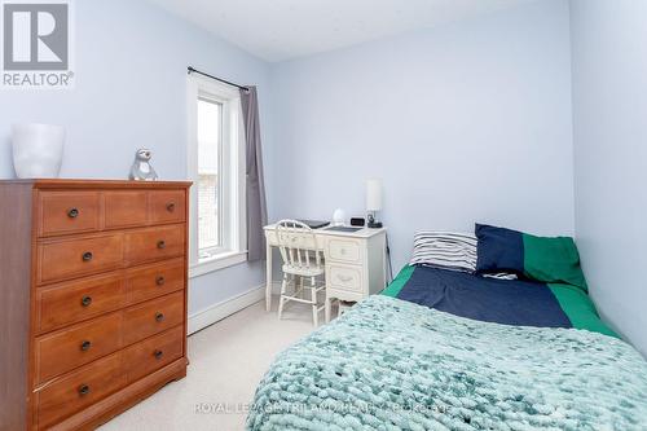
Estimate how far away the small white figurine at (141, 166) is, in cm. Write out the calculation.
Endpoints: (143, 148), (143, 180)
True span ≈ 21.4 cm
Span in the image = 180 − 148 = 32 px
Focal length ≈ 330 px
Distance from the camera = focal length × true span ÷ span in the image = 330 × 21.4 ÷ 32 = 220.7 cm
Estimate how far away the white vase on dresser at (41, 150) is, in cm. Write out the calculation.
Endpoints: (37, 123), (37, 178)
True span ≈ 27.7 cm
Span in the image = 178 − 123 = 55 px
Distance from the camera = focal length × true span ÷ span in the image = 330 × 27.7 ÷ 55 = 166.2 cm
